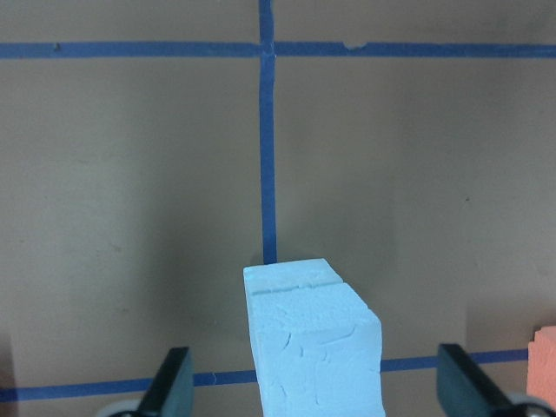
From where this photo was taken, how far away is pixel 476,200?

30.6 cm

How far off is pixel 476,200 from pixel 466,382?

21.5 cm

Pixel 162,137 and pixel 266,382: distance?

17.6 cm

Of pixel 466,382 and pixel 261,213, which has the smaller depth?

pixel 466,382

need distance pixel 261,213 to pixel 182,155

6.9 cm

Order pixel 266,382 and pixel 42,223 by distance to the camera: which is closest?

pixel 266,382

